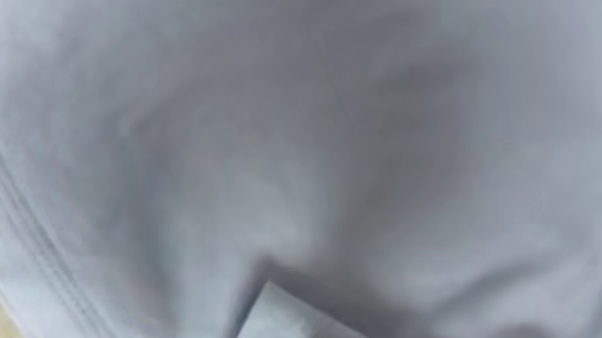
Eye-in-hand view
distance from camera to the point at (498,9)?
Roughly 159 mm.

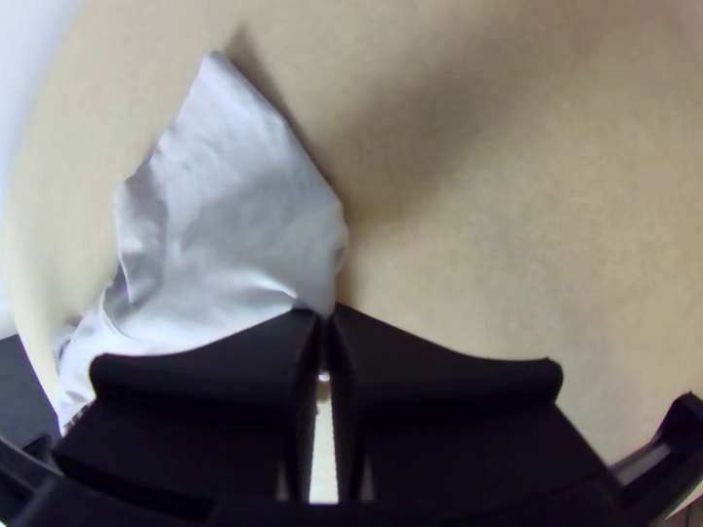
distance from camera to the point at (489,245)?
Roughly 136 mm.

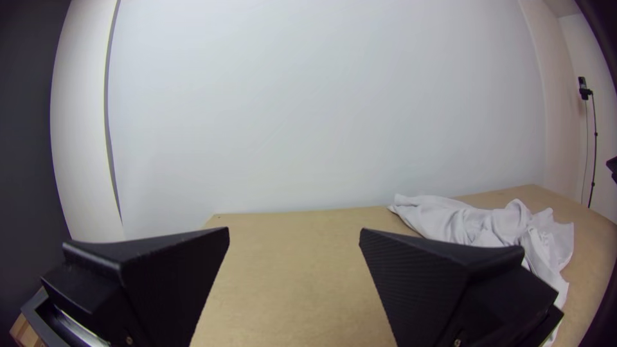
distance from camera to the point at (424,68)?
Roughly 510 mm.

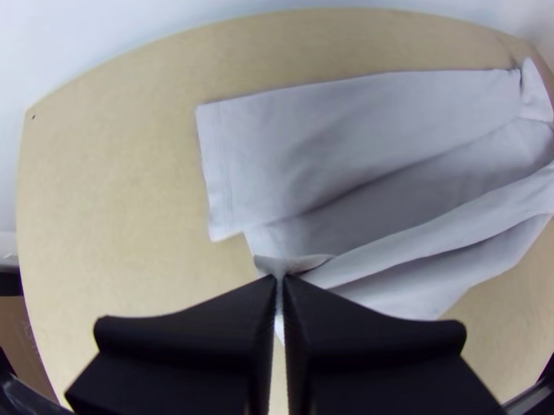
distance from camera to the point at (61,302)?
Roughly 185 mm.

